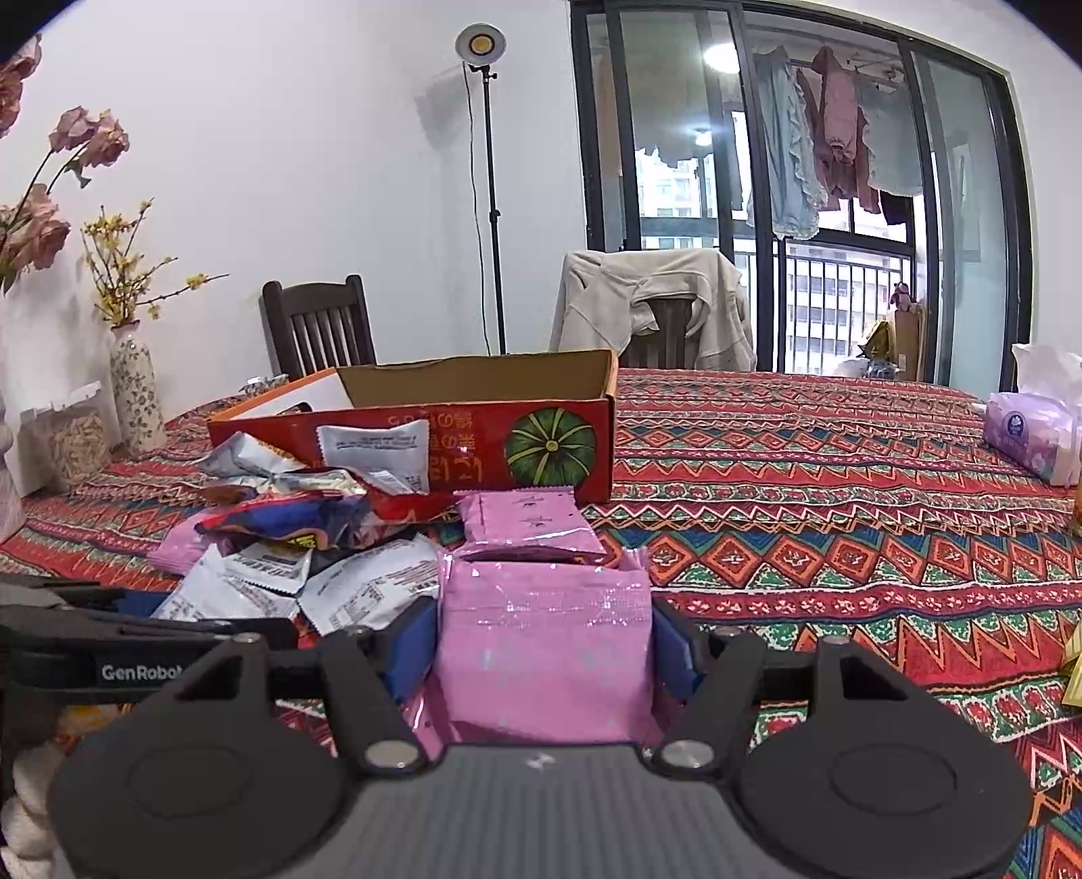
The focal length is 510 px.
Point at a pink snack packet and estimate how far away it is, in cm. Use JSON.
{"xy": [520, 523], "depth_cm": 25.6}
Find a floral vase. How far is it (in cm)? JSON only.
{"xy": [129, 361], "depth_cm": 51.1}
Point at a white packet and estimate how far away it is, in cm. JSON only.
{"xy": [389, 459], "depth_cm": 31.5}
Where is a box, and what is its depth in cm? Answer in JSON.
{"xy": [516, 419], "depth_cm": 31.1}
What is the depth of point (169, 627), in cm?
12.4
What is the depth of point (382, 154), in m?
1.344
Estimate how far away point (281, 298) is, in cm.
94.4
